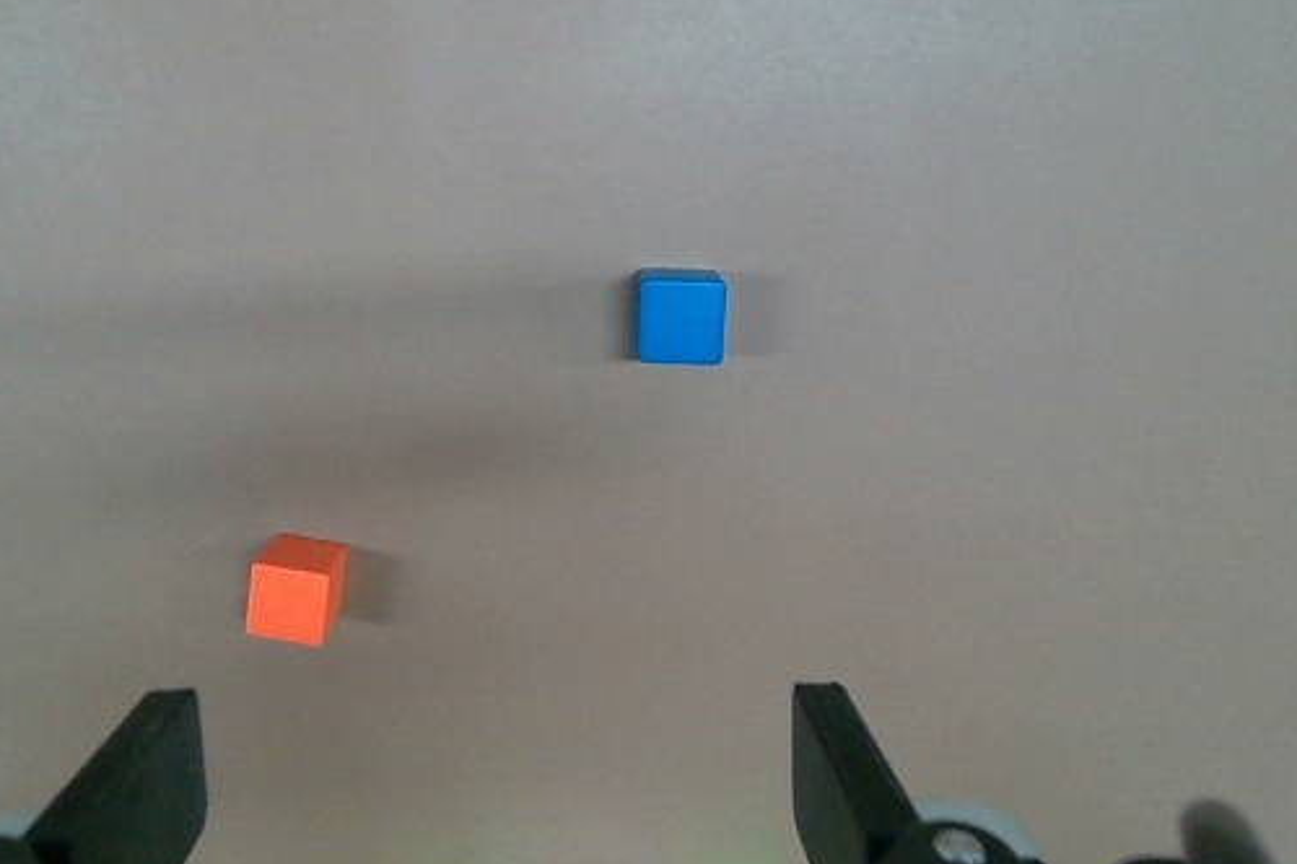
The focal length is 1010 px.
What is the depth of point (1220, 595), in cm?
64.6
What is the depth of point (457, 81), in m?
0.61
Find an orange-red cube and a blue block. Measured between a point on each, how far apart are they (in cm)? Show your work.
Orange-red cube: pixel (294, 590), depth ≈ 62.5 cm
Blue block: pixel (680, 304), depth ≈ 57.9 cm
Offset in the image plane ≈ 29.4 cm
Depth offset = 62.5 − 57.9 = 4.6 cm
Straight-line distance = √(offset in the image plane² + depth offset²) = √(29.4² + 4.6²) = 29.8 cm
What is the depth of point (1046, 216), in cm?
60.4
